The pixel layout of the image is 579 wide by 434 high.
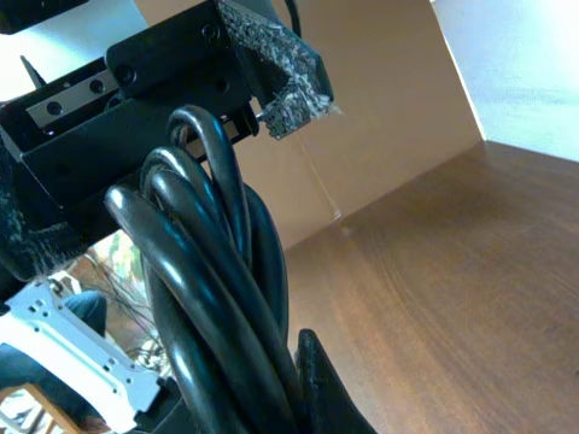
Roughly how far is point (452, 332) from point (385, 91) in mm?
596

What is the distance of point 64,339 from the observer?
428 millimetres

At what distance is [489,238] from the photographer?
0.685m

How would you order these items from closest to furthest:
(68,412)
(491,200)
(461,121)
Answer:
(491,200), (461,121), (68,412)

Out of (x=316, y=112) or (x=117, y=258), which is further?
(x=117, y=258)

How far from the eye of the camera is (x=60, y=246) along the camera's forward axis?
0.140 meters

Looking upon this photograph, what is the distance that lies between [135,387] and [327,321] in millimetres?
360

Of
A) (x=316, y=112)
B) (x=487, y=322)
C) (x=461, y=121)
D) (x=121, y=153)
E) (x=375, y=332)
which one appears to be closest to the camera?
(x=316, y=112)

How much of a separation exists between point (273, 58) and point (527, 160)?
85.8cm

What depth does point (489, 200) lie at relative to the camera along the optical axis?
779 millimetres

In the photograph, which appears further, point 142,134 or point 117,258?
point 117,258

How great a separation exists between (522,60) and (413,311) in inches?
19.83

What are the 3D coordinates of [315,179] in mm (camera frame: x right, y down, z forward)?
(63, -94, 978)

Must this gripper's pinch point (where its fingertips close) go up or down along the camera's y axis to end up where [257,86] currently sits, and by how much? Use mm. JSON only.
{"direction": "up", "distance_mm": 90}

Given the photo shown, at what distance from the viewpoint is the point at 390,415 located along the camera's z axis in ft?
1.619

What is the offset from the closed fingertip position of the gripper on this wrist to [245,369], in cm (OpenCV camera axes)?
(-0.1, -1.1, -3.6)

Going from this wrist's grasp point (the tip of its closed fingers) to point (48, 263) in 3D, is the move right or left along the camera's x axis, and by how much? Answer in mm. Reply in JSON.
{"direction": "left", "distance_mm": 71}

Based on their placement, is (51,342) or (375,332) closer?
(51,342)

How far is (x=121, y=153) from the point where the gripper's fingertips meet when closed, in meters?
0.119

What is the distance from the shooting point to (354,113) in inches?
37.08

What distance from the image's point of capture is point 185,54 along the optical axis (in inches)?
6.43

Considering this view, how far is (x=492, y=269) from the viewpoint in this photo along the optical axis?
24.48 inches

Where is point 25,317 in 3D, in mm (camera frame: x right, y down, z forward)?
(-290, 111, 413)

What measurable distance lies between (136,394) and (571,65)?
2.609ft

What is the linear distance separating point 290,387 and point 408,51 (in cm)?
98.6

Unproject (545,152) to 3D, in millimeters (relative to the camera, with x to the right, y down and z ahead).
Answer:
(515, -130, 811)

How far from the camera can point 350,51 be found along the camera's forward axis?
0.898 m
